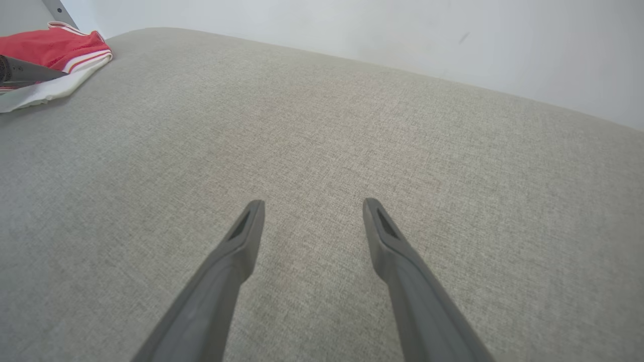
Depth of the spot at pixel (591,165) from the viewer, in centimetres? About 16.7 cm.
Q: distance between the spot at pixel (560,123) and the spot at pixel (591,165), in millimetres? About 55 mm.
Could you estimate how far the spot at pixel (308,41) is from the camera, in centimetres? About 47.7 cm.
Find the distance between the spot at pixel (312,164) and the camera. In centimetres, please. About 16.7 cm.
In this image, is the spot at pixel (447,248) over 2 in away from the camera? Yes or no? Yes.
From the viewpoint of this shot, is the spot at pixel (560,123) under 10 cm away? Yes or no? No.
